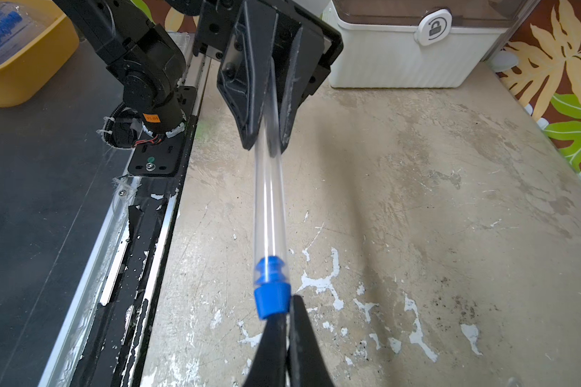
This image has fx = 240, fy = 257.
Prompt: If I wanted my jaws lined up with the test tube near x=270, y=293, how far would I slide sideways?
Response: Left by 0.2 in

Prompt: Up or down from the gripper's aim in the wrist cam: how far to the test tube near x=270, y=293?
Response: Up by 0.6 in

